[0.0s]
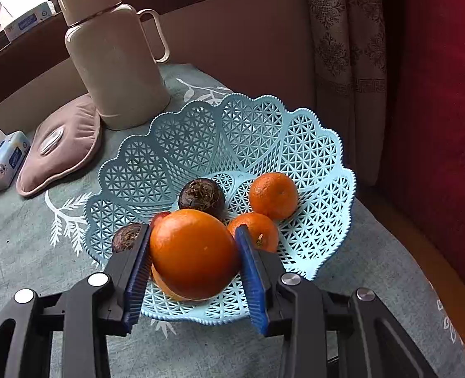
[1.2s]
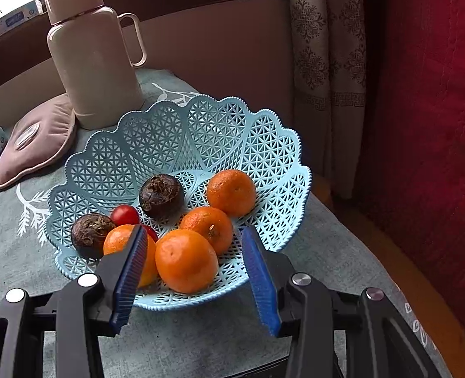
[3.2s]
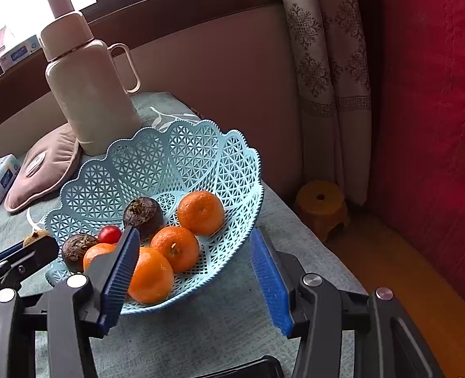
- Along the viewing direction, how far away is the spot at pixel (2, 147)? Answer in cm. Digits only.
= 47.4
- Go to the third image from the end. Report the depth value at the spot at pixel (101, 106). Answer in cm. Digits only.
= 34.5
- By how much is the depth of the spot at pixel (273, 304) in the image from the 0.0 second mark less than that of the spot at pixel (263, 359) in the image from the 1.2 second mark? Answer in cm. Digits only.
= 5.9
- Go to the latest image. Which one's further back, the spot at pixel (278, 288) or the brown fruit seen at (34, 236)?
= brown fruit seen at (34, 236)
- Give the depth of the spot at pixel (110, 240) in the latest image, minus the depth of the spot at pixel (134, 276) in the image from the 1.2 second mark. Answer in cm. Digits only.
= 12.4
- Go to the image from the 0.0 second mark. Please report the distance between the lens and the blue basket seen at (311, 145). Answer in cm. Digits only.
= 21.5
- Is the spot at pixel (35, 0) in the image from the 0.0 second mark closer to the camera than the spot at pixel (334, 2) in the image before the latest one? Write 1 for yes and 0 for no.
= 1
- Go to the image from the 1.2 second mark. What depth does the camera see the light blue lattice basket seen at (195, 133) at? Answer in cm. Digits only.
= 26.8
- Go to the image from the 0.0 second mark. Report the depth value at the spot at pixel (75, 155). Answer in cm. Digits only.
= 29.7
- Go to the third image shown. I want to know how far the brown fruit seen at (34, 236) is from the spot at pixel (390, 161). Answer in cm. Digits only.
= 100.9
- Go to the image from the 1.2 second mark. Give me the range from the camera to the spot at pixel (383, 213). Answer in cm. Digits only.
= 91.5
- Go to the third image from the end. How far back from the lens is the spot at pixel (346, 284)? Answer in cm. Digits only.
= 16.4
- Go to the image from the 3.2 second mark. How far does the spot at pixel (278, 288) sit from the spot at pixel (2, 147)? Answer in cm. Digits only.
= 76.2
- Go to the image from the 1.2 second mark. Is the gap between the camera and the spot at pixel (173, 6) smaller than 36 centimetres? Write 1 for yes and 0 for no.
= 0
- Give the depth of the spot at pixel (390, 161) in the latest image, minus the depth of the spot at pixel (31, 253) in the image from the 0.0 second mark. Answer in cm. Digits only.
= 58.5
